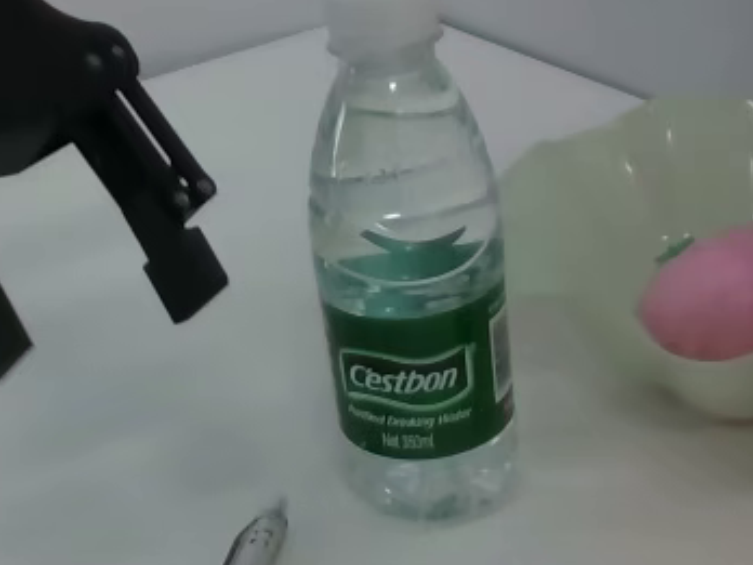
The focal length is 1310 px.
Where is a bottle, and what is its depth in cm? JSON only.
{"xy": [405, 191], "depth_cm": 38.6}
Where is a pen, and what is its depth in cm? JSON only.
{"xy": [256, 548], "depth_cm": 43.4}
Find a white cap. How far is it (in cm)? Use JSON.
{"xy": [379, 5], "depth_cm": 36.4}
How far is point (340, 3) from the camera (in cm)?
36.9
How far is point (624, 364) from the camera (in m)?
0.474
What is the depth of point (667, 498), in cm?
43.3
